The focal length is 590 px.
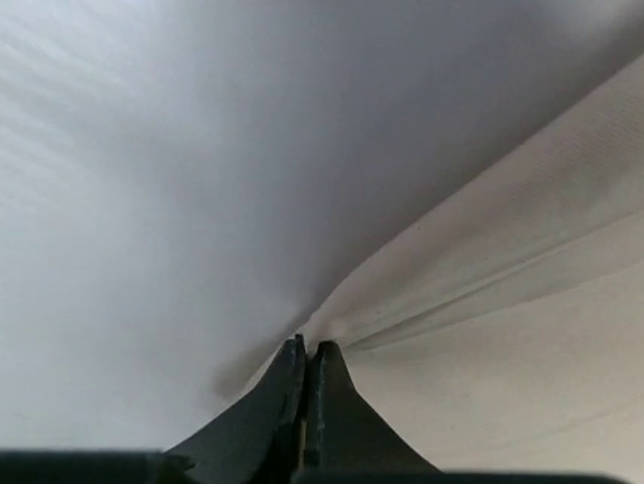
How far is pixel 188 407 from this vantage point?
0.19m

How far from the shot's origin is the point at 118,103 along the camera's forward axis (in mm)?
119

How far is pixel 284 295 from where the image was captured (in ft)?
0.51

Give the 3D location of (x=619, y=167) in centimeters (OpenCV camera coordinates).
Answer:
(6.7, -1.7, 13.2)

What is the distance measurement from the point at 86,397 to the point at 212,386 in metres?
0.04

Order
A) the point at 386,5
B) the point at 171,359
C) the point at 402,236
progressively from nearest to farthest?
the point at 386,5
the point at 402,236
the point at 171,359

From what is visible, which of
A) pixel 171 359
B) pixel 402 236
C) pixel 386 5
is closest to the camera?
pixel 386 5

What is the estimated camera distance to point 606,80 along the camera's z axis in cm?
11.9

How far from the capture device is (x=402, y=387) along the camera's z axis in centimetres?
18.3

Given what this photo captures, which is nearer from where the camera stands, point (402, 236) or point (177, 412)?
point (402, 236)

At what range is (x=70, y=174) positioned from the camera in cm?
12.9

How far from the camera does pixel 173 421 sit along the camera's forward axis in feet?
0.64

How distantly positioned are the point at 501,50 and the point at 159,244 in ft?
0.28

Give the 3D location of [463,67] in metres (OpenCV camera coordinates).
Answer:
(0.027, -0.034, 0.116)

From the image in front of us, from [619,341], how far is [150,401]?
146mm

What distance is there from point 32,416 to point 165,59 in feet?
0.45

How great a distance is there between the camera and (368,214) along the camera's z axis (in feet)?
0.46

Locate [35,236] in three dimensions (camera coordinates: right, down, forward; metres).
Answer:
(-0.067, -0.001, 0.140)

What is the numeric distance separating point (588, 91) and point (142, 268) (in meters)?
0.11

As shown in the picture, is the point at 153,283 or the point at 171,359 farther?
the point at 171,359

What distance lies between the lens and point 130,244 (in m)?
0.14

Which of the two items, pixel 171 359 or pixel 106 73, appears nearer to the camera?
pixel 106 73

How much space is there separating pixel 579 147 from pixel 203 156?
0.267 ft
